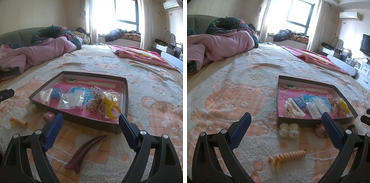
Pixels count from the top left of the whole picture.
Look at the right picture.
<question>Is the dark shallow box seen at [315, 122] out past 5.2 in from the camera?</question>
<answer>Yes</answer>
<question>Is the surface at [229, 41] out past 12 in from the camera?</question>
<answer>Yes</answer>
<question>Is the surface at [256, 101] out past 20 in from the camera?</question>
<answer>No</answer>
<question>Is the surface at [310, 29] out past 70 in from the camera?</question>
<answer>Yes</answer>
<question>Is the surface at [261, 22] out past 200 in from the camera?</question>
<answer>No</answer>
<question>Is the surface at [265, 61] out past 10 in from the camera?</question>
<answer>Yes</answer>
